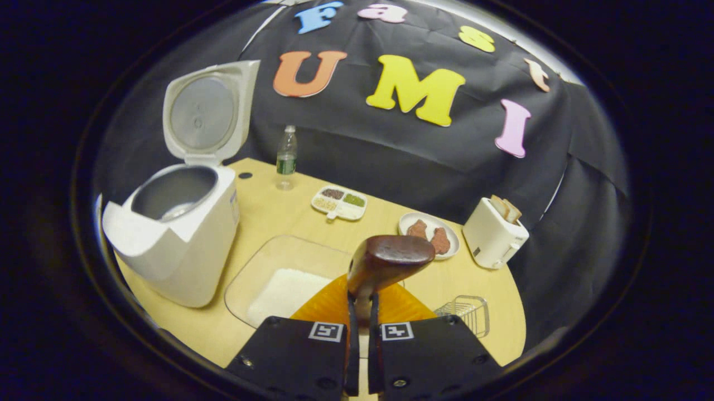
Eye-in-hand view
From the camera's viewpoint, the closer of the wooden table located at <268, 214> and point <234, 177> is point <234, 177>.
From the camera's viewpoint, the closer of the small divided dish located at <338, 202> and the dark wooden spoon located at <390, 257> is the dark wooden spoon.
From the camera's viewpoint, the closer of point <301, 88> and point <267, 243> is point <267, 243>.
